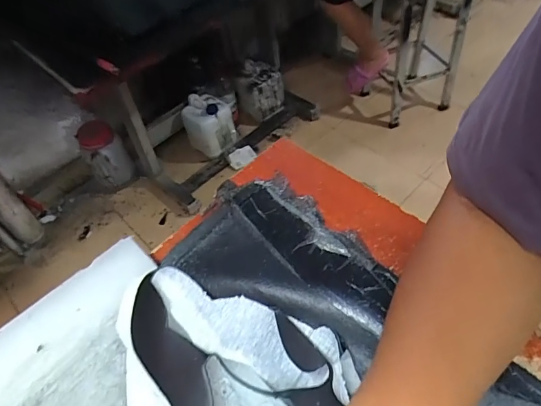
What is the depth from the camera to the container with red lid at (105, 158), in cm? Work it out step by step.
Edge pixels: (86, 121), (123, 186)
True span parallel to the image plane ≈ 30.8 cm
Apparent span = √((123 - 86)² + (186 - 121)²) = 75 px
Focal length ≈ 420 px
Distance = focal length × true span / apparent span = 420 × 30.8 / 75 = 172.5 cm
